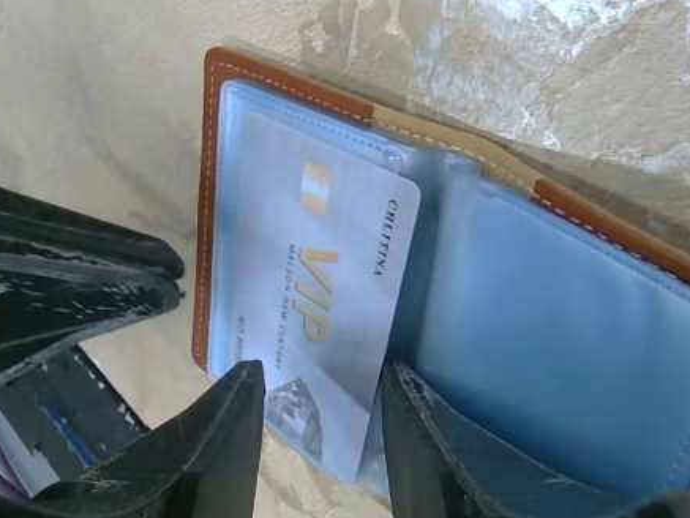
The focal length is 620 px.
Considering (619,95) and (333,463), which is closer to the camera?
(619,95)

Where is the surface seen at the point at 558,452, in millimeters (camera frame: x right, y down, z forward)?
(39, 35, 111)

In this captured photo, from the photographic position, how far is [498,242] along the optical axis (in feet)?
0.373

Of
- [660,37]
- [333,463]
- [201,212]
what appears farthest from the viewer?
[201,212]

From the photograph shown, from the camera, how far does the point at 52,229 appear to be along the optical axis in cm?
13.5

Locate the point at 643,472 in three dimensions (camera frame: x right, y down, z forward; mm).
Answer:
(49, 35, 100)

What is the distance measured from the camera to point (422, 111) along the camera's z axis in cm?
13.1

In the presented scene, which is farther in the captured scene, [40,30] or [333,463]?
[40,30]

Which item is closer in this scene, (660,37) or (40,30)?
(660,37)

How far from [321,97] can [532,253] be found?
62mm

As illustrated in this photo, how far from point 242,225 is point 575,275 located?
0.295 feet

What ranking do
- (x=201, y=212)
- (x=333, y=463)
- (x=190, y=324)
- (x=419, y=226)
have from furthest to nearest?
(x=190, y=324) → (x=201, y=212) → (x=333, y=463) → (x=419, y=226)

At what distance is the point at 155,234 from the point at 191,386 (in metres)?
0.058

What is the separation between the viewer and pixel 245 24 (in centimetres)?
16.0

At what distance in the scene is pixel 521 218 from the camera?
10.9 cm

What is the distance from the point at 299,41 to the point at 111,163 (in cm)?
10.8

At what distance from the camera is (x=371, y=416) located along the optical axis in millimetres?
150

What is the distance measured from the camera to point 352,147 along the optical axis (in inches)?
5.19

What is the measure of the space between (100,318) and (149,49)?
9.0 centimetres

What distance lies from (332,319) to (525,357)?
0.051 m

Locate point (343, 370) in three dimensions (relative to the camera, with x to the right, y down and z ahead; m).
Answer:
(0.000, 0.027, 0.151)

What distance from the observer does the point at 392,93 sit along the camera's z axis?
136mm

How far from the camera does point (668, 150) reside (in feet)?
0.334
